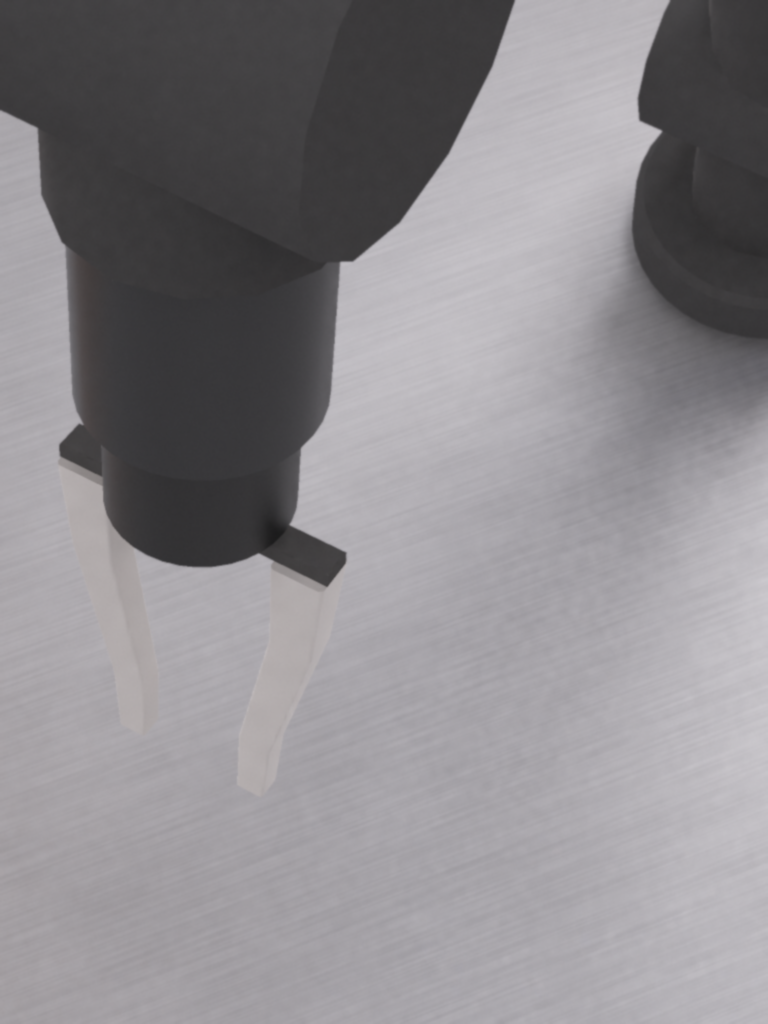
farthest of the spot at (x=278, y=23) and the spot at (x=631, y=279)	The spot at (x=631, y=279).
measured depth of the spot at (x=732, y=419)	1197 millimeters.
the spot at (x=313, y=466) depth (from camera)	1191 millimeters.
Euclidean the spot at (x=313, y=466)–the spot at (x=631, y=279)	198 millimeters.
lens-to-spot at (x=726, y=217) distance	1186 millimeters.
the spot at (x=694, y=13) distance to camera	1091 millimeters.
